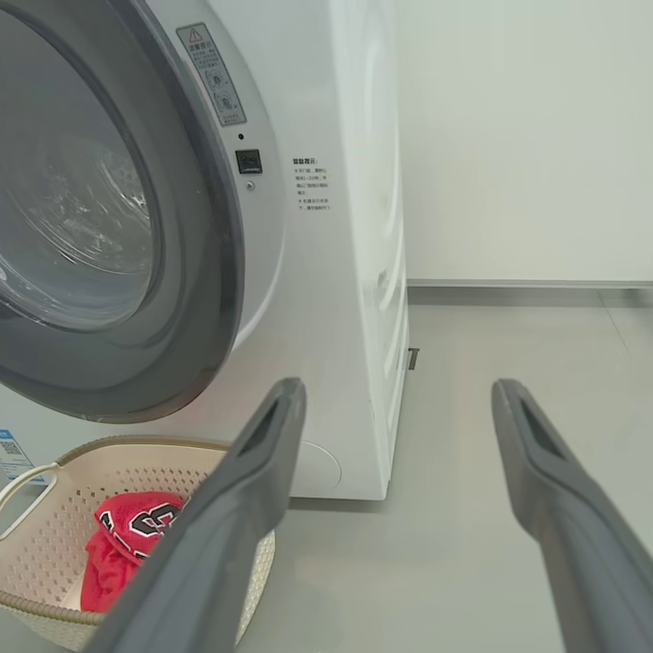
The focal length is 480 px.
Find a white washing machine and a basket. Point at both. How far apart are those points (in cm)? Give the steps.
White washing machine: pixel (110, 166), depth ≈ 45.1 cm
Basket: pixel (23, 565), depth ≈ 50.6 cm
Offset in the image plane ≈ 42.5 cm
Depth offset = 50.6 − 45.1 = 5.5 cm
Distance = √(offset in the image plane² + depth offset²) = √(42.5² + 5.5²) = 42.9 cm
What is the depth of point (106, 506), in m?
0.539
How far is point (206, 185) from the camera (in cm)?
32.9
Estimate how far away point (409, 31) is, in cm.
83.7
